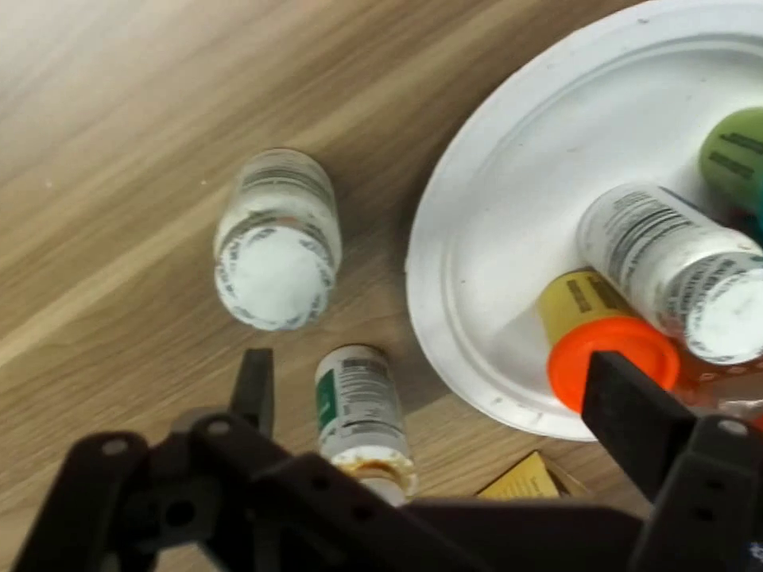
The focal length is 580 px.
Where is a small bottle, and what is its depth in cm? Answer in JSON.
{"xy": [362, 439], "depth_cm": 24.3}
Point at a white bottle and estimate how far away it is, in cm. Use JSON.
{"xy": [695, 275], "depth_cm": 20.6}
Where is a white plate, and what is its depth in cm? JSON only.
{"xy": [595, 121], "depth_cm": 25.1}
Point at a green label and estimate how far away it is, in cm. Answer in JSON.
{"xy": [327, 384], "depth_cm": 28.5}
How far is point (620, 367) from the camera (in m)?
0.143
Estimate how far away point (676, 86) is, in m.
0.244
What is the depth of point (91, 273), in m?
0.282
